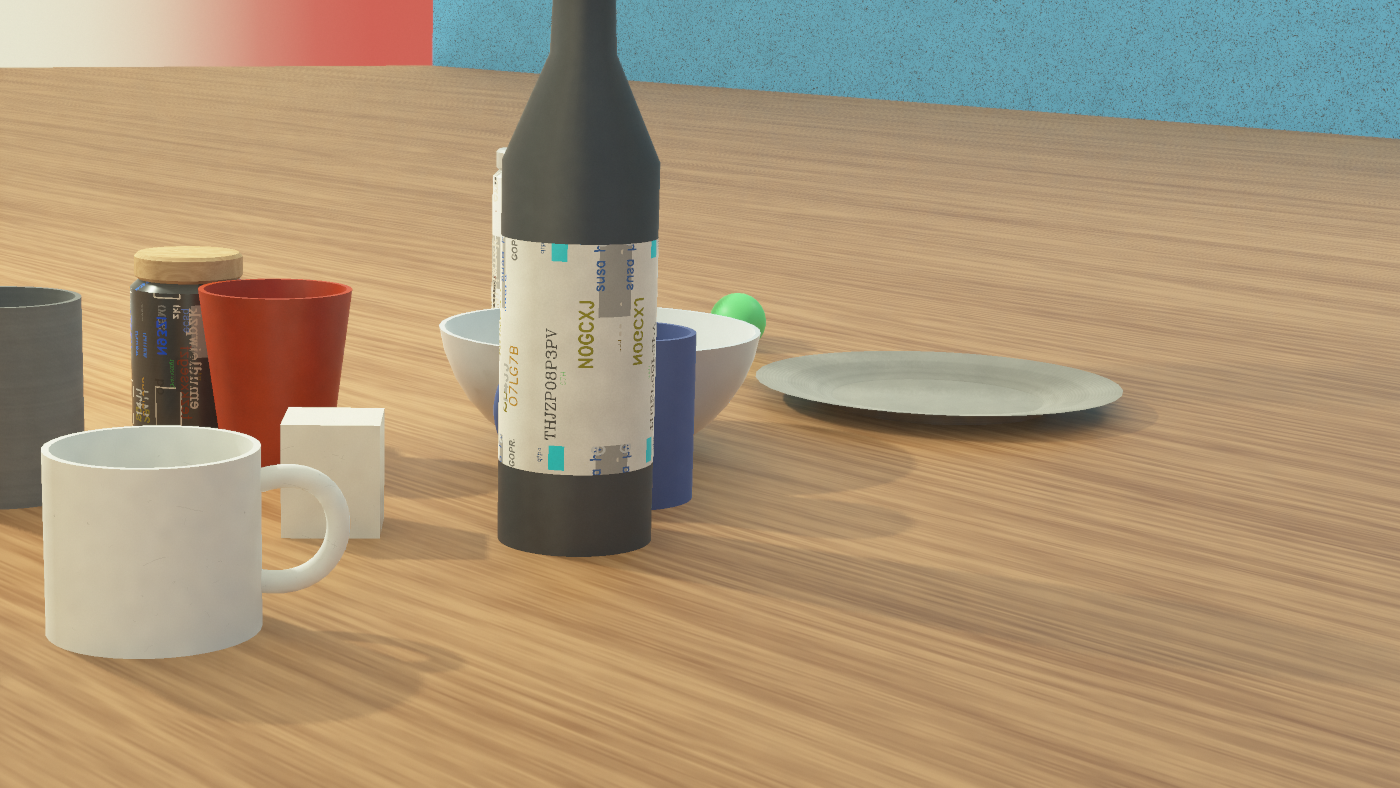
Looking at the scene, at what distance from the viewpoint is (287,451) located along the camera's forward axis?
1.069m

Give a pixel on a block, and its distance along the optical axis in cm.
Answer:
(339,457), 107.2 cm

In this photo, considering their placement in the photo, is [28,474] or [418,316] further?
[418,316]

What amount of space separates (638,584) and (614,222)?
16.9cm

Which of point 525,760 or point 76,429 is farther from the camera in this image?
point 76,429

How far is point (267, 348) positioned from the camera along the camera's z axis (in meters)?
1.199

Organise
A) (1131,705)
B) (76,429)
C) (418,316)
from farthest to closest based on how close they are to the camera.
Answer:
(418,316) → (76,429) → (1131,705)

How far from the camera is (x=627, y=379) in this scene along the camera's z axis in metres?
1.051

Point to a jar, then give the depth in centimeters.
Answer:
(174, 333), 125.6 centimeters

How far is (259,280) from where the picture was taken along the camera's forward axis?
1.267 meters

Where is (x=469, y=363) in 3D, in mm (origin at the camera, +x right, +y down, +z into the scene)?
(-130, -17, 1248)

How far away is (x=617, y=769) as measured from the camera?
773 mm

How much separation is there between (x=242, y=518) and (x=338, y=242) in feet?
4.603

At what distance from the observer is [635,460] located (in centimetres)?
106.3

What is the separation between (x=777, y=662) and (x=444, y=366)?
709mm

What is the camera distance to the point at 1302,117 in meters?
4.726

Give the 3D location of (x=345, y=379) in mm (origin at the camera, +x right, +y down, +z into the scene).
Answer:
(-241, -10, 1504)

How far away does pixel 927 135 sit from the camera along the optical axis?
13.909 feet

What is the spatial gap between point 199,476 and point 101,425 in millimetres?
481
